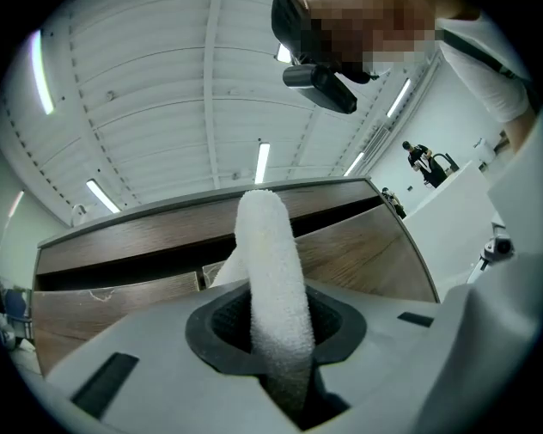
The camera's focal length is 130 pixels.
Is the surface at (313, 139) less than 5 feet from the camera? (yes/no)

no

Is the surface at (286, 112) less than 10 feet from the camera? (yes/no)

yes

Is the surface at (290, 149) less than 7 feet from the camera? (yes/no)

no

Is the surface at (235, 181) less than 23 feet from the camera? (yes/no)

yes

Is the surface at (362, 265) less than 0.2 feet from the camera? (yes/no)

no

